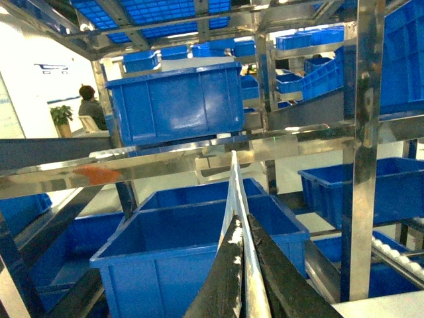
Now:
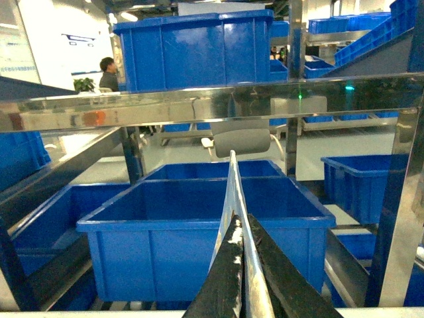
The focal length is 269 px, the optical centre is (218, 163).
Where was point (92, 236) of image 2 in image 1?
[104, 271]
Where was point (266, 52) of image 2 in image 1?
[239, 95]
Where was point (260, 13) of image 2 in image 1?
[231, 65]
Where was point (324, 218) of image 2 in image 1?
[301, 232]
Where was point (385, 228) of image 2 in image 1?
[346, 237]
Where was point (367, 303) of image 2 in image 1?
[342, 298]
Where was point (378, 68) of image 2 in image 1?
[328, 109]
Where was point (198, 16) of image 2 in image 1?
[178, 71]
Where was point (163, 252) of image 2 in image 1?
[168, 277]
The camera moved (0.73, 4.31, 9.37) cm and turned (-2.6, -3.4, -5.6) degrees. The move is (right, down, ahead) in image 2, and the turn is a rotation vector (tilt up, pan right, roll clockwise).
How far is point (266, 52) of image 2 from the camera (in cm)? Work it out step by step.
In image 1: (239, 95)
Lens distortion: small
With the camera's turn undone = (239, 95) rotated by (2.6, 3.4, 5.6) degrees = (263, 85)
Disparity in y = 85 - 52 = 33 px
Pixels from centre = 85 - 163 = -78 px
Depth = (focal length * move down - pixels from centre * move ahead) / disparity = (269 * 4.31 - (-78) * 9.37) / 33 = (1159.39 - (-730.86)) / 33 = 1890.25 / 33 = 57.3 cm
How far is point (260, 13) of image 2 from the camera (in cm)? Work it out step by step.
In image 1: (231, 65)
Lens distortion: small
With the camera's turn undone = (231, 65) rotated by (2.6, 3.4, 5.6) degrees = (258, 53)
Disparity in y = 53 - 13 = 40 px
Pixels from centre = 53 - 163 = -110 px
Depth = (focal length * move down - pixels from centre * move ahead) / disparity = (269 * 4.31 - (-110) * 9.37) / 40 = (1159.39 - (-1030.7)) / 40 = 2190.09 / 40 = 54.8 cm
